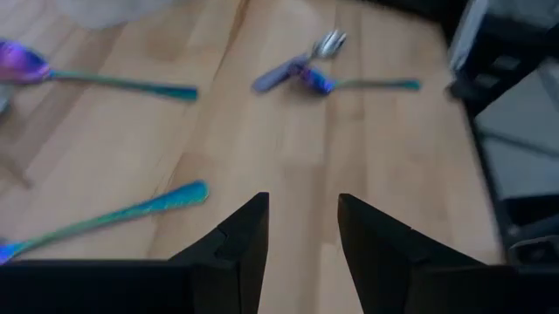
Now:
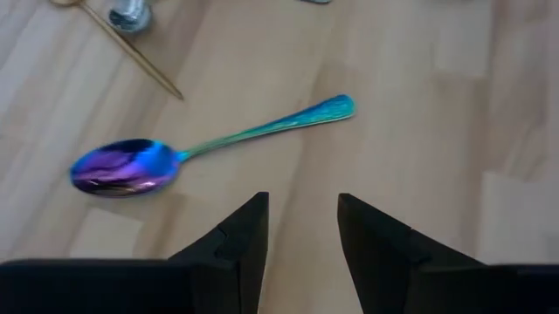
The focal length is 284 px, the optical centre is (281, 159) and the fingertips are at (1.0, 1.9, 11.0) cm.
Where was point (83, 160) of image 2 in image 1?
out of view
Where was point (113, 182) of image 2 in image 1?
out of view
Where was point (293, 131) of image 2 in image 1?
[147, 217]
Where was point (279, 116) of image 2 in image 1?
[133, 202]
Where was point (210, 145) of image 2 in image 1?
[56, 233]
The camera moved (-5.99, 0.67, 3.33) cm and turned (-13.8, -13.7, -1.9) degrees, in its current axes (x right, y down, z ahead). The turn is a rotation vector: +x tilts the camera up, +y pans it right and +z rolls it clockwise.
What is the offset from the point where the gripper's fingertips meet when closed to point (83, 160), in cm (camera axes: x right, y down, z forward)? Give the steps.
In image 1: out of view, so can't triangulate
Depth: about 17.8 cm
Right of the camera: about -12.6 cm
Down from the camera: about 0.0 cm
Offset = (right, down, depth) - fingertips = (-12.6, 0.0, 17.8) - (1.0, 1.9, 11.0) = (-13.6, -1.9, 6.8) cm
Between the fingers? no
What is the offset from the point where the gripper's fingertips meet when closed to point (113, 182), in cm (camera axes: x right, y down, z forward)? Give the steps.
In image 1: out of view, so can't triangulate
Depth: about 17.9 cm
Right of the camera = (x - centre x) * depth / focal length = (113 - 281) * 17.9 / 284 = -10.6 cm
Down from the camera = (y - centre y) * depth / focal length = (182 - 159) * 17.9 / 284 = 1.4 cm
Offset = (right, down, depth) - fingertips = (-10.6, 1.4, 17.9) - (1.0, 1.9, 11.0) = (-11.6, -0.5, 6.9) cm
Between the fingers? no
